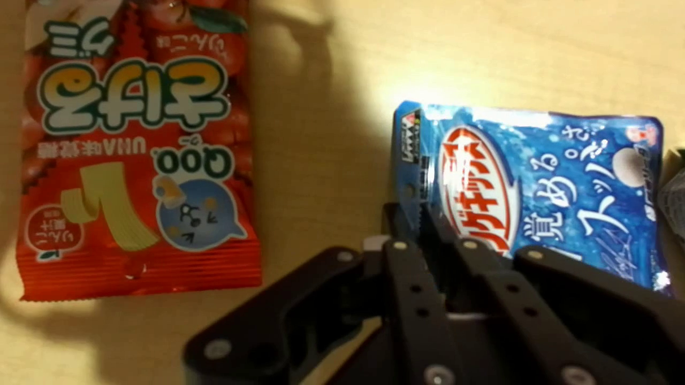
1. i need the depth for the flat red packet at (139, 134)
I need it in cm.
17 centimeters
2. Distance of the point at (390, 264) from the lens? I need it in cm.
12 centimeters
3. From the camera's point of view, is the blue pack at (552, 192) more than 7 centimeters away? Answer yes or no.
yes
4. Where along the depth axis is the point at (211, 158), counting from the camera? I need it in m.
0.17 meters
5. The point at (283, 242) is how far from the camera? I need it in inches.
7 inches
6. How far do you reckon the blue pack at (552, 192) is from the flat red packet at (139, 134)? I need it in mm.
174 millimeters
